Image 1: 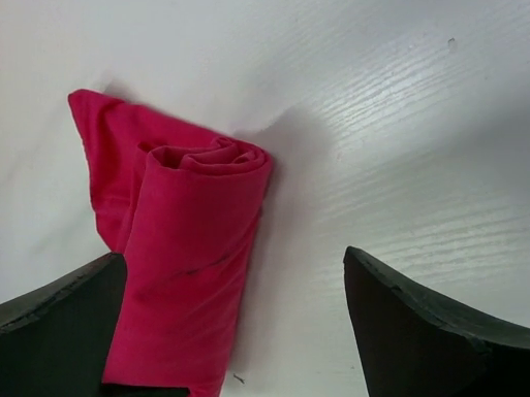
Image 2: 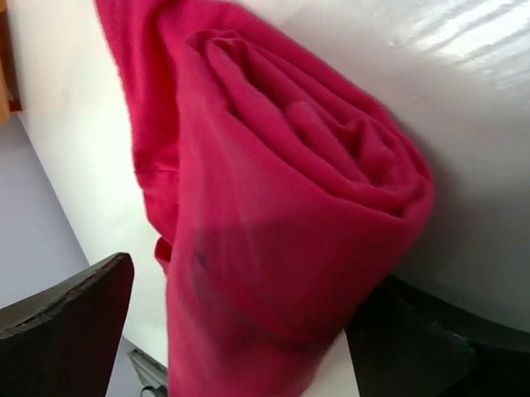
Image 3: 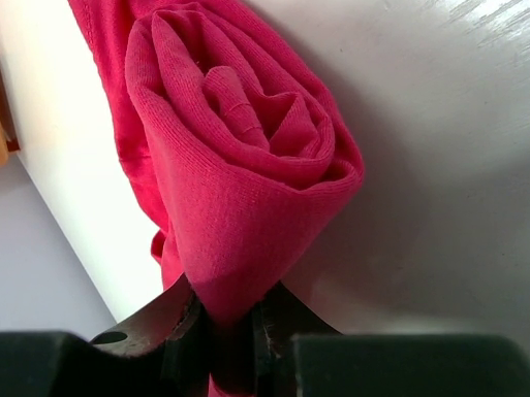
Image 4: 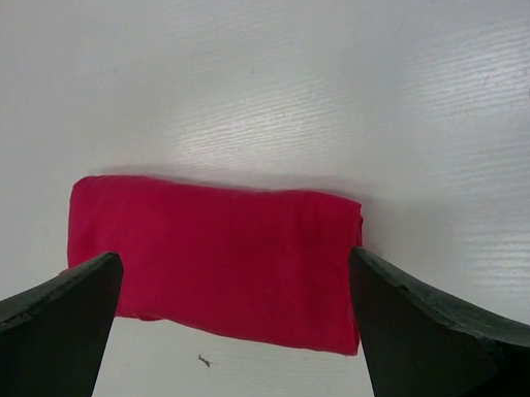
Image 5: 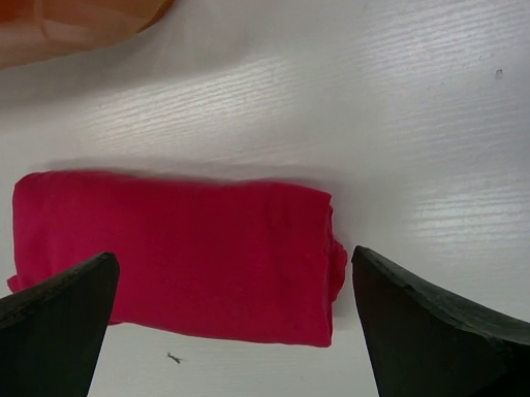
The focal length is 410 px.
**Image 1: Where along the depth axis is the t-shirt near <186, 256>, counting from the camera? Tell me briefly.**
23.3 cm, roughly.

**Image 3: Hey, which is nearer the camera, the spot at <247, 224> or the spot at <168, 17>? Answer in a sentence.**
The spot at <247, 224> is closer.

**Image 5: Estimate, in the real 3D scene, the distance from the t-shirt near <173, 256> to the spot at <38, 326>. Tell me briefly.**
~15.8 cm

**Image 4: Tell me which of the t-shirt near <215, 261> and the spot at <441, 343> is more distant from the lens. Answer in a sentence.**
The farther one is the t-shirt near <215, 261>.

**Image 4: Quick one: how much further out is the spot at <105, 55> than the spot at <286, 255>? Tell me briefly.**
Something like 6.4 cm.

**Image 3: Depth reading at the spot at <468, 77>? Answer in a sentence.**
The camera is 9.4 cm from the spot at <468, 77>.

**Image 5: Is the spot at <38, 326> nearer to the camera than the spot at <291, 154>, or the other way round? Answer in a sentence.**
It's the spot at <38, 326>.

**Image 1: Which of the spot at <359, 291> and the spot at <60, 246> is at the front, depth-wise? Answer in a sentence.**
The spot at <359, 291> is in front.

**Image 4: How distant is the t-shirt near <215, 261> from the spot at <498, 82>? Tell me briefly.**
About 20.1 cm apart.

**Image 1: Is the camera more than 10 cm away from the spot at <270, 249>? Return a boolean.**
True

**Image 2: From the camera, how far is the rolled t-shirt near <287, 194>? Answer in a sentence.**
The camera is 8.4 cm from the rolled t-shirt near <287, 194>.

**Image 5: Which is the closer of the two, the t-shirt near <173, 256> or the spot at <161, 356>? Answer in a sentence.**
The closer one is the t-shirt near <173, 256>.

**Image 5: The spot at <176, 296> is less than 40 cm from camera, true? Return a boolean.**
True

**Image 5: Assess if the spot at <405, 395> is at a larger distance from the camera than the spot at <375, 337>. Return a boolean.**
False

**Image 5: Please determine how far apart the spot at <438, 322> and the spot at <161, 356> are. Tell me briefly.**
Approximately 27.9 cm.

